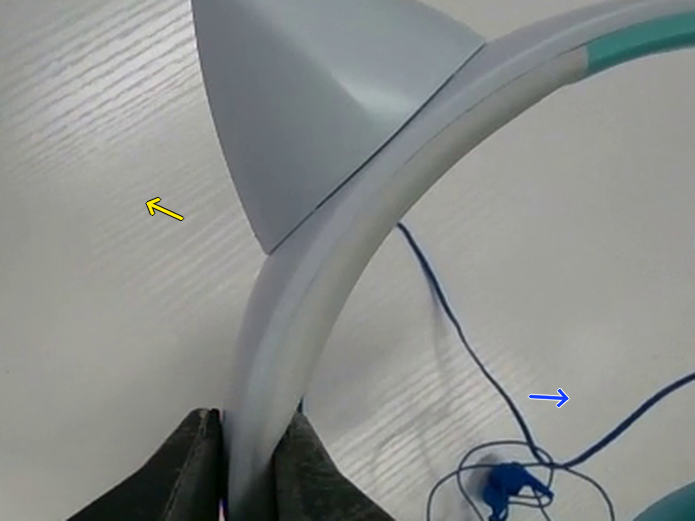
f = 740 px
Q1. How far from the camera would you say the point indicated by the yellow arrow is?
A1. It's about 12.2 in away.

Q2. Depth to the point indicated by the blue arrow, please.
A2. 14.5 in or so.

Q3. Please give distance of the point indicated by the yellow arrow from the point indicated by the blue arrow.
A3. I'd say 8.7 in.

